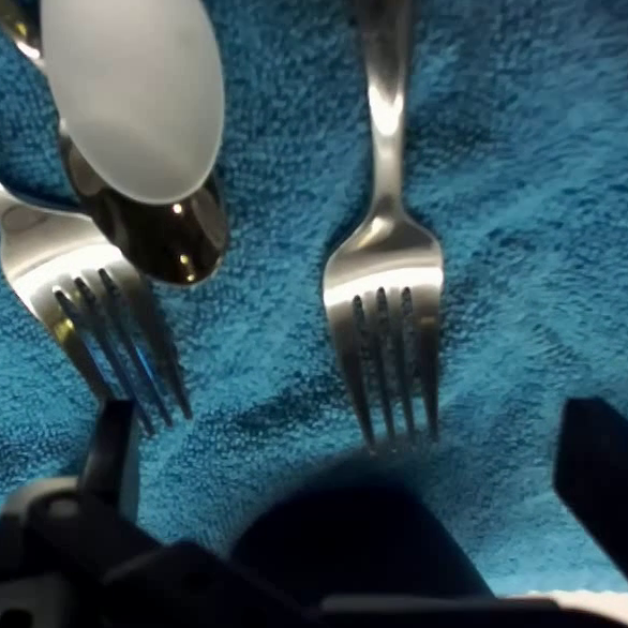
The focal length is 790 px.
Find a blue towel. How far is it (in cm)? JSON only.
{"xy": [606, 43], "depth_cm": 15.7}
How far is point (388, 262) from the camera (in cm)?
18.3
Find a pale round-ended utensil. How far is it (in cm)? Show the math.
Pixel: (129, 41)
Endpoints: (47, 72), (221, 67)
Apparent span = √((221 − 47)² + (72 − 67)²) = 174 px
True span ≈ 3.3 cm
Depth = focal length × true span ÷ apparent span = 790 × 3.3 ÷ 174 = 15.0 cm
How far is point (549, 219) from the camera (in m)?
0.184
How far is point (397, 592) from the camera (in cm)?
21.0
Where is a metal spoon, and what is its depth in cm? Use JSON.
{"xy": [172, 236], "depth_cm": 16.7}
